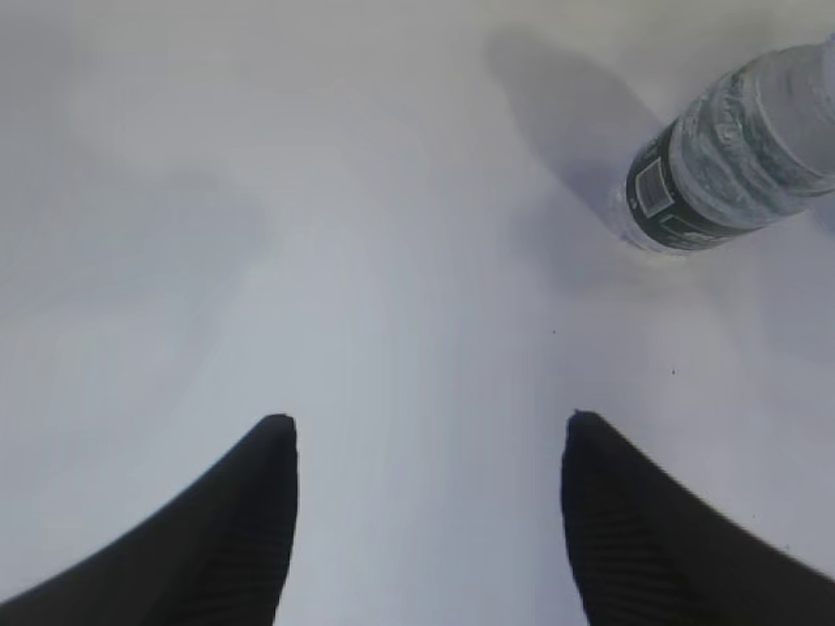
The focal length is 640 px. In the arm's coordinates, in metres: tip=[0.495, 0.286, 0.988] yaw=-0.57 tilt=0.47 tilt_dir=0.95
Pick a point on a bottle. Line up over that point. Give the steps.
Bottle: at (737, 166)
Where the gripper would land: (412, 396)
Error right in the picture ≈ 0.114 m
Error up in the picture ≈ 0.089 m
Picture right, in the arm's axes = (cos(yaw), sin(yaw)) = (cos(-0.57), sin(-0.57)) = (0.842, -0.540)
Picture up, in the arm's axes = (-sin(yaw), cos(yaw)) = (0.540, 0.842)
Move = error right × picture right + error up × picture up = 0.114 × (0.842, -0.540) + 0.089 × (0.540, 0.842) = (0.144, 0.013) m
Target = tip + move = (0.495, 0.286) + (0.144, 0.013) = (0.639, 0.299) m
Distance to move = √(0.144² + 0.013²) = 0.145 m
Lined up already (within 0.02 m)? 0.145 ≥ 0.02, so no
